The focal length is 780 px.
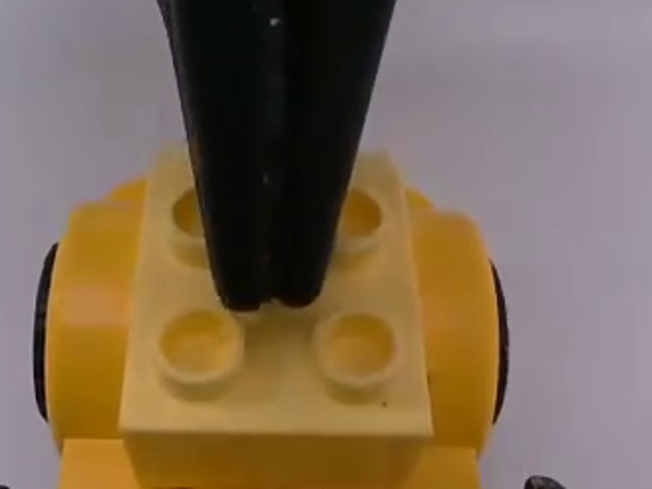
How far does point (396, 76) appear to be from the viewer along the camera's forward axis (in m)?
0.16

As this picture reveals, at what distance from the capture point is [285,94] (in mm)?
67

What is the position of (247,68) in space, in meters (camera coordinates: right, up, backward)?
(-0.007, 0.015, -0.064)

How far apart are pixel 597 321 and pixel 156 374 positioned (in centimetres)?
8.6

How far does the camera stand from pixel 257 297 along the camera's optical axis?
7.5 centimetres

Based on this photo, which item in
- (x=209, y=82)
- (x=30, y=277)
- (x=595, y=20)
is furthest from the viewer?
(x=595, y=20)

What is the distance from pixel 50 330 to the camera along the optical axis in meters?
0.09

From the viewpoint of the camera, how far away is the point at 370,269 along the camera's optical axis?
8.3 cm

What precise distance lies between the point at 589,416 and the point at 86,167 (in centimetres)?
9.6

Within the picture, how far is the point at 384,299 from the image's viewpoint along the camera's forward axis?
8.1cm

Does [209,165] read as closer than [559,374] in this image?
Yes

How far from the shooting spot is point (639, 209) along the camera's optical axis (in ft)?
0.49

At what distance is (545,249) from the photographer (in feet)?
0.47

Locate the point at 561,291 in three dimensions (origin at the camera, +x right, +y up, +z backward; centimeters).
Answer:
(4.0, -0.8, -13.7)

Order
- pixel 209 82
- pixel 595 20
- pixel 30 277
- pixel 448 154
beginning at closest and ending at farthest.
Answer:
pixel 209 82 → pixel 30 277 → pixel 448 154 → pixel 595 20

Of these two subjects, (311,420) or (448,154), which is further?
(448,154)

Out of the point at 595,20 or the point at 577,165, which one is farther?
the point at 595,20

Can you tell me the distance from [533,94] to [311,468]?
0.11 meters

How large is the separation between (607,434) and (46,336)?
0.279 ft

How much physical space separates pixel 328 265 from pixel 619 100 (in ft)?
0.35

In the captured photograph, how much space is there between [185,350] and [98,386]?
0.056 feet

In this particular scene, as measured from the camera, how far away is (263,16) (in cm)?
6.3

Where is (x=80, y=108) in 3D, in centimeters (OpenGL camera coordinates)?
(-4.8, 2.7, -15.0)
